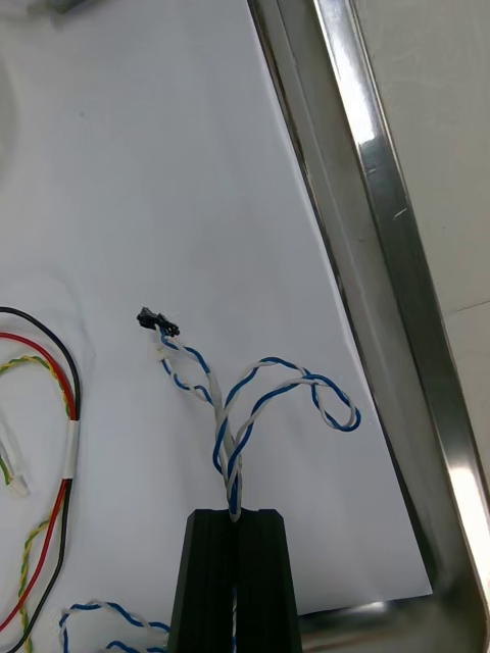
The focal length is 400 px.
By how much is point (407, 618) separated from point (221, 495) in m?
0.087

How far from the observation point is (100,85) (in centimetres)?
14.5

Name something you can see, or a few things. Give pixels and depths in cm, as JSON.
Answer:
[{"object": "tray wall", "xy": [377, 256], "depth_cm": 12.4}]

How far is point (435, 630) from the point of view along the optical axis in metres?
0.149

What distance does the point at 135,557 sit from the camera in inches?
6.58

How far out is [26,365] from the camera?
0.522 feet

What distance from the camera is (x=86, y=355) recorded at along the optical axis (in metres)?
0.157

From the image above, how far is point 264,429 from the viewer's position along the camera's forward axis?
158 mm

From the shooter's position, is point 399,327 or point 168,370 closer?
point 399,327

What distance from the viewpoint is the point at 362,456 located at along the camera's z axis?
157 mm

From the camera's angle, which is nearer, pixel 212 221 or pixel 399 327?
pixel 399 327

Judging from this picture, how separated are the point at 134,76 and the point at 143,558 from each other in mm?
189

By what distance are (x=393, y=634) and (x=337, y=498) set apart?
5.5 centimetres

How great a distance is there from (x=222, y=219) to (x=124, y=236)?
0.123 feet

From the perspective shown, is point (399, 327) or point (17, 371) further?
point (17, 371)

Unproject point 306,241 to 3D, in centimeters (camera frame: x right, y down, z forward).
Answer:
(2.6, -3.1, 14.8)

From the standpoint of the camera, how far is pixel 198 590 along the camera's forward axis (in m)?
0.079

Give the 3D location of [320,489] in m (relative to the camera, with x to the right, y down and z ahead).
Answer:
(0.033, 0.065, 0.159)
